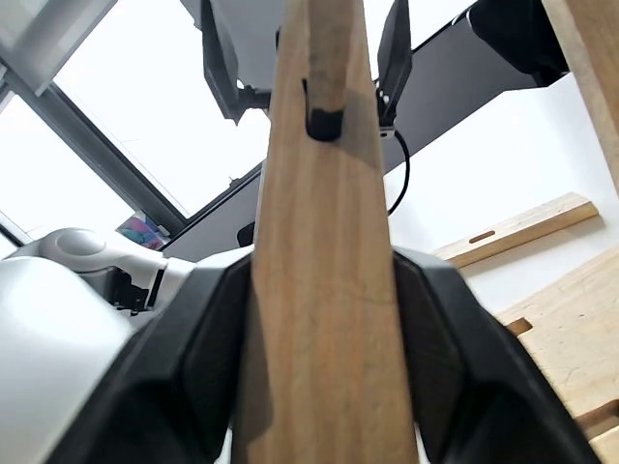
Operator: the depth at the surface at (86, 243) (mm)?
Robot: About 282 millimeters.
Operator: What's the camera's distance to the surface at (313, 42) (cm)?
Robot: About 8.6 centimeters.
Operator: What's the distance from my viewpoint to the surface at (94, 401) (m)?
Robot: About 0.049 meters.
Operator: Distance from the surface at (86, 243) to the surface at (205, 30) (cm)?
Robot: About 24.2 centimeters.
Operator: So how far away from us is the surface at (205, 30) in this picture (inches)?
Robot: About 5.4 inches.
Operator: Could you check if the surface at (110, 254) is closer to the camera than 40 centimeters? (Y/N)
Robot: Y.
